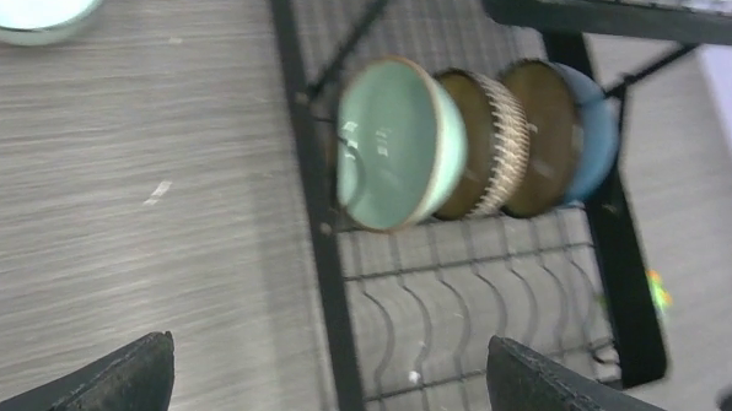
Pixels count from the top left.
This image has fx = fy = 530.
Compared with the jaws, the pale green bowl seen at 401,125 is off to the right.
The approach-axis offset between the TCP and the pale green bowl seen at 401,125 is 24.6 centimeters.
